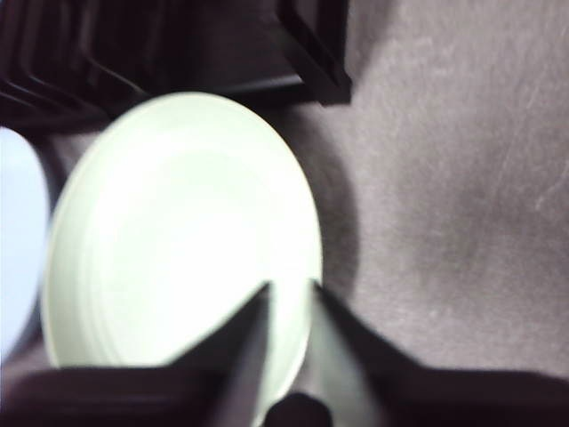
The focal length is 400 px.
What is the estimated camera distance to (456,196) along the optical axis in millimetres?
183

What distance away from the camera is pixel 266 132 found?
7.83 inches

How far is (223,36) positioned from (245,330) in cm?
21.6

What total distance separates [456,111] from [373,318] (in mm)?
105

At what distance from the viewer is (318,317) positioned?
4.15 inches

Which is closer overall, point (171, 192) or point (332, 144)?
point (332, 144)

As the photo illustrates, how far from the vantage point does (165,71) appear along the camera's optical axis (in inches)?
10.11

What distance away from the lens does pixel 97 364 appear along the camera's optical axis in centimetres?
22.8

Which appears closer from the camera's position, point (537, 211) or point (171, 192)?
point (537, 211)

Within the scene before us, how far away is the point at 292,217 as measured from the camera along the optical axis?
19.8 centimetres

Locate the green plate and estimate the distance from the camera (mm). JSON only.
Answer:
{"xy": [179, 231], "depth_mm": 241}

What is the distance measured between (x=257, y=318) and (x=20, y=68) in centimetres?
23.0

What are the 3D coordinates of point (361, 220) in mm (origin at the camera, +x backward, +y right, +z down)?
(-202, 35, 4)

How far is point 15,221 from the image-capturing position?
33.9cm

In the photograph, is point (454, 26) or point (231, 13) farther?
point (231, 13)

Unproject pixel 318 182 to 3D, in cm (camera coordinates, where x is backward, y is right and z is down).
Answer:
(-21.6, 1.5, -1.6)

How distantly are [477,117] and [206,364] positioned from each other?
16.4 centimetres

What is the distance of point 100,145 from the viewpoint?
0.244 meters
